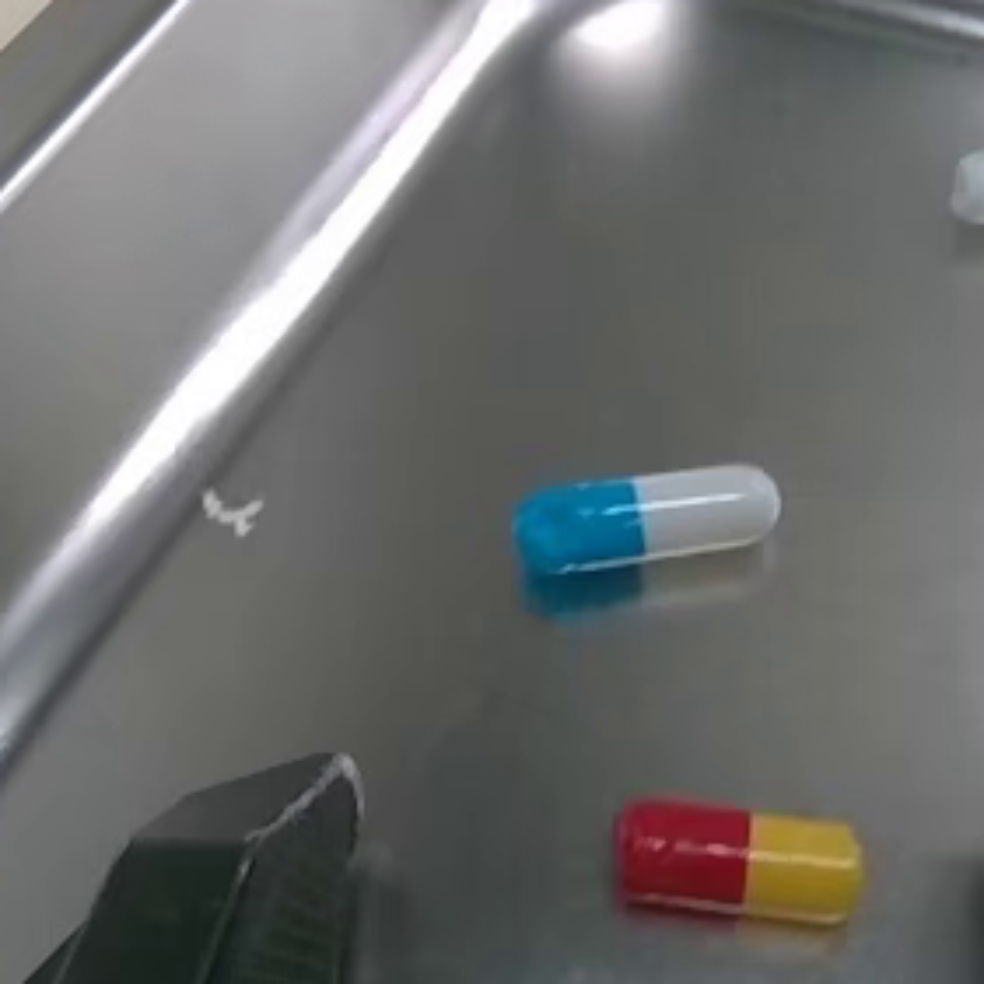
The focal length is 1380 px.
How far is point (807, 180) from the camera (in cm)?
14.5
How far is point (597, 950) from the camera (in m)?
0.10
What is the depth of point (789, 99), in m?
0.15
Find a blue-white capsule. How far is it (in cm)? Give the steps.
Pixel: (625, 520)
Edge pixels: (516, 536), (780, 499)
Size in pixels = sqrt((780 - 516)**2 + (536 - 499)**2) = 267 px
Physical size ~ 2.3 cm
Distance from the camera = focal length * physical size / size in pixels = 1380 * 2.3 / 267 = 11.9 cm
